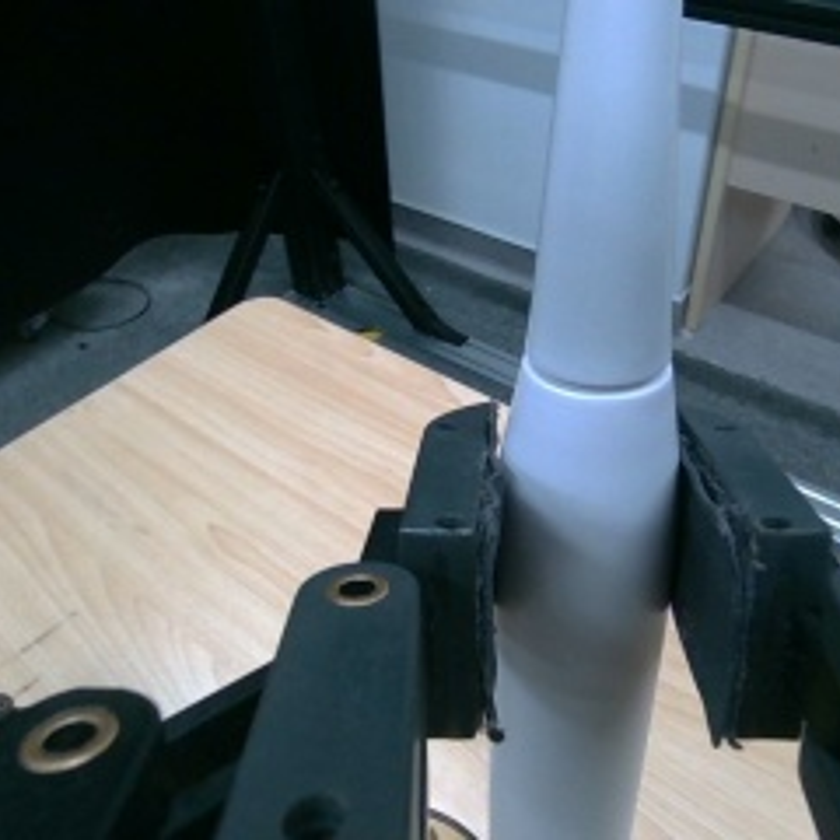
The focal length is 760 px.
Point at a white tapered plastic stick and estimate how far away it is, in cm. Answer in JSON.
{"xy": [589, 442], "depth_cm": 8.4}
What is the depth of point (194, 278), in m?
1.724
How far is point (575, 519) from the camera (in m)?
0.087
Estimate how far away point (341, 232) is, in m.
1.547
